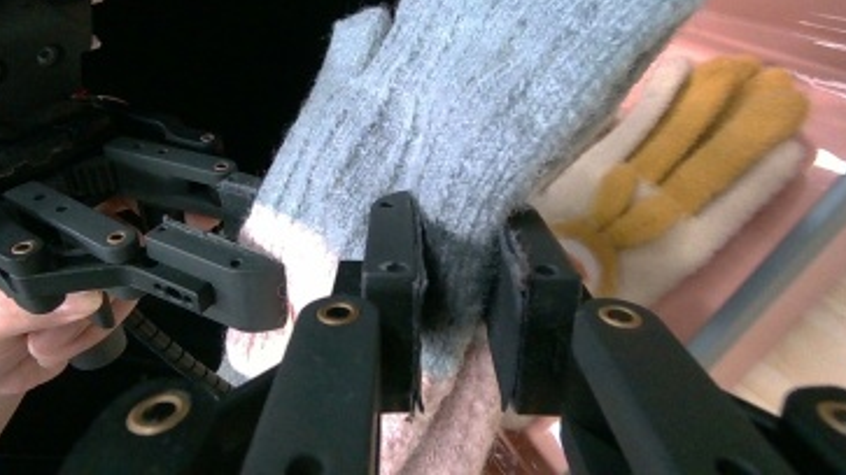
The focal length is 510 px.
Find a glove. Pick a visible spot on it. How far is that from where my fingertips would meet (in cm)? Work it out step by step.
Where the fingertips would meet: at (437, 225), depth ~ 11.2 cm
Glove: at (665, 189), depth ~ 21.1 cm
Ahead = object depth - fingertip depth = 21.1 - 11.2 = 9.9 cm
Right of the fingertips ~ 10.3 cm
Down from the fingertips ~ -0.9 cm
Distance = sqrt(ahead**2 + right**2 + down**2) = sqrt(9.9**2 + 10.3**2 + (-0.9)**2) = 14.3 cm
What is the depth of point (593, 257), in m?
0.201
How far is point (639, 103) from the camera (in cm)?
23.7
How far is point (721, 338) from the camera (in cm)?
13.4
